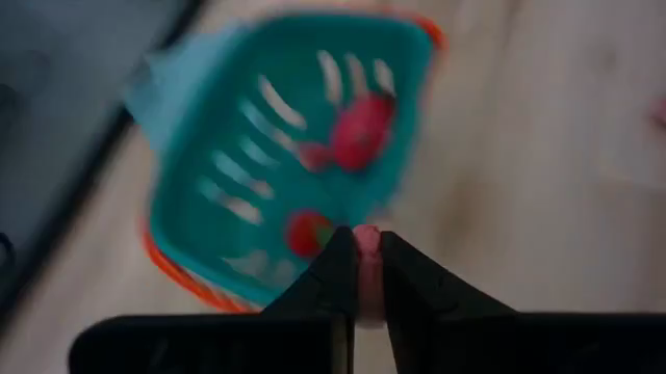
Tell me how far into the scene the point at column 126, row 198 sits, measured from the camera.
A: 36cm B: 5cm C: 10cm D: 19cm
A
Quick sanity check: the point at column 19, row 164 more than 400cm out from the camera?
A: No B: Yes
A
How far away does the point at column 235, row 26 sit from the point where this was shot?
A: 30cm B: 44cm
B
Now determine: the point at column 606, row 219 or the point at column 266, row 34, which is farther from the camera?
A: the point at column 606, row 219 B: the point at column 266, row 34
B
Guess how far the point at column 176, row 116 is from the lens.
A: 63cm B: 24cm C: 15cm D: 39cm
D
Work out how far the point at column 266, row 34 is from the point at column 235, row 26.
A: 27cm B: 19cm C: 14cm
B
How far does the camera sit from the point at column 398, row 286?
A: 8cm B: 3cm C: 13cm D: 5cm
A
Distance between the point at column 398, row 286 and the point at column 176, row 116 please
A: 39cm B: 26cm C: 56cm
A
